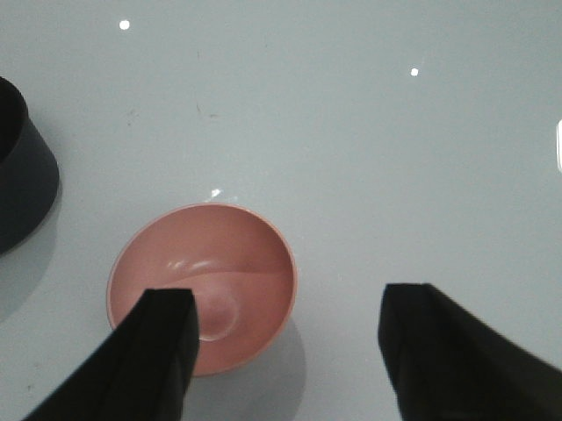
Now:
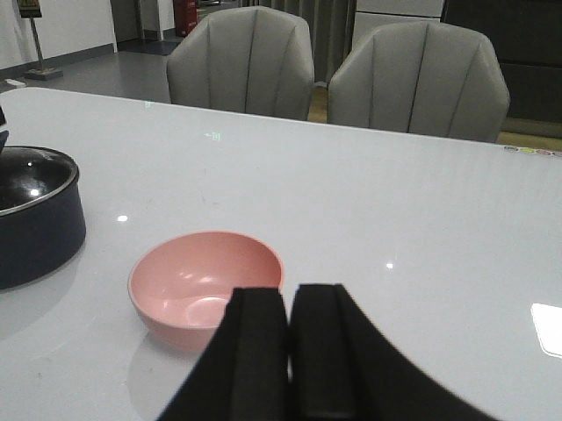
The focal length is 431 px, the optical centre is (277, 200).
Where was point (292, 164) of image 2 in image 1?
[311, 41]
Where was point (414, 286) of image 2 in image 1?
[450, 252]
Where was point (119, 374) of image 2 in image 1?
hidden
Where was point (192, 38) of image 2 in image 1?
out of view
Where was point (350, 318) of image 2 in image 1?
on the gripper
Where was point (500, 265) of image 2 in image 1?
[559, 215]
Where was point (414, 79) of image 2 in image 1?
out of view
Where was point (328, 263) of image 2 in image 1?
[350, 216]
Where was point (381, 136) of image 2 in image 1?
out of view
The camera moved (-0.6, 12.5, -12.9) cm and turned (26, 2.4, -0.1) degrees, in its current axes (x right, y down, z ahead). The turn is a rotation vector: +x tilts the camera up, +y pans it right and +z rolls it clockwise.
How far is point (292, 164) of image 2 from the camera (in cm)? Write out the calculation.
Match in image 1: (311, 41)
Lens distortion: small
Without the rotation = (311, 41) rotated by (-26, -2.4, 0.1) degrees = (291, 244)
Shift in y = 244 - 164 = 80 px
Pixels from centre = 244 - 200 = 44 px
Depth = (focal length × move down - pixels from centre × move ahead) / shift = (431 × 12.5 - 44 × (-12.9)) / 80 = (5387.5 - (-567.6)) / 80 = 5955.1 / 80 = 74.4 cm
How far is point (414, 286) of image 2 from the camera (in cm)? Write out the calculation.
Match in image 1: (450, 252)
Lens distortion: small
Without the rotation = (450, 252) rotated by (-26, -2.4, 0.1) degrees = (458, 476)
Shift in y = 476 - 286 = 190 px
Pixels from centre = 476 - 200 = 276 px
Depth = (focal length × move down - pixels from centre × move ahead) / shift = (431 × 12.5 - 276 × (-12.9)) / 190 = (5387.5 - (-3560.4)) / 190 = 8947.9 / 190 = 47.1 cm
